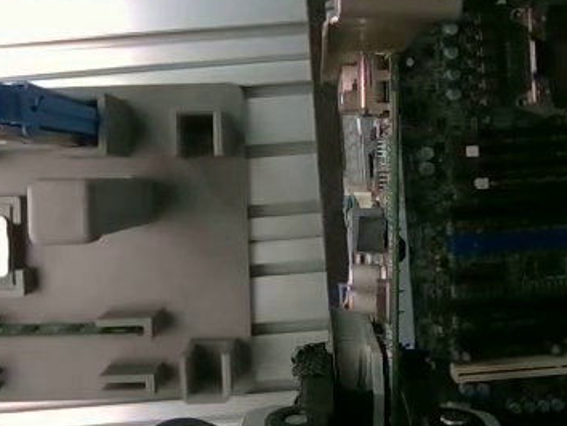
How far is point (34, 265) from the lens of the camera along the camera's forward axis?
1.409 feet

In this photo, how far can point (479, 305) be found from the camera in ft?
1.317

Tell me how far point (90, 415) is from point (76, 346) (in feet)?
0.166

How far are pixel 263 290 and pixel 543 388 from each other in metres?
0.194

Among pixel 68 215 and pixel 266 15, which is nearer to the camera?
pixel 68 215

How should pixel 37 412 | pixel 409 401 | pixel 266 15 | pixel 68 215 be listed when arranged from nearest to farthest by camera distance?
pixel 409 401, pixel 68 215, pixel 266 15, pixel 37 412

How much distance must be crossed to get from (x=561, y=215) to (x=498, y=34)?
123mm

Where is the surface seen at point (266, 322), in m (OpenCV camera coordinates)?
(-0.011, 0.074, 0.429)

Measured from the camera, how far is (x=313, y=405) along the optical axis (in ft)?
0.386

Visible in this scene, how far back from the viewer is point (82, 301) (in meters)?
0.429

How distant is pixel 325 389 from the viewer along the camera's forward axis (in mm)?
127

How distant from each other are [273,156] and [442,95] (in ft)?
0.386

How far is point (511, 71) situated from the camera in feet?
1.279

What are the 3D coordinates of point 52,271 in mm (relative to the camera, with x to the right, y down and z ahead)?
(-153, 38, 429)

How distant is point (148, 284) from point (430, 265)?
0.186 m

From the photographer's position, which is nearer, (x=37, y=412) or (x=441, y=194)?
(x=441, y=194)

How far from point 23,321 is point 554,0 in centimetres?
40.5

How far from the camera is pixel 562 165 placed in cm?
39.1

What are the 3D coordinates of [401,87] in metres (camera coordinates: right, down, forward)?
(0.075, -0.080, 0.395)

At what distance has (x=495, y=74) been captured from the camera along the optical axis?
1.276ft

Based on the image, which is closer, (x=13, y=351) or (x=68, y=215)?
(x=68, y=215)

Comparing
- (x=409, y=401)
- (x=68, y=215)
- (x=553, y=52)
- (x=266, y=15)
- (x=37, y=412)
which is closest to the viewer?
(x=409, y=401)

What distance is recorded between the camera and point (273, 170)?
423 mm
